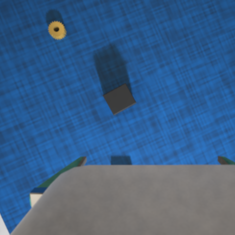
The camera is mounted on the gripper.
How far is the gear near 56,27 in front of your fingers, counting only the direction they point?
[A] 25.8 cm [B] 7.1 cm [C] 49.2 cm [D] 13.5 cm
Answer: D
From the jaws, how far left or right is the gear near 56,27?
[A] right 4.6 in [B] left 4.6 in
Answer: B
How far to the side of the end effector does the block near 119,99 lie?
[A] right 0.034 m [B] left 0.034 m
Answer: B
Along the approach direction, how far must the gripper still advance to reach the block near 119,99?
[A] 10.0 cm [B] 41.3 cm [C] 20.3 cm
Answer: A
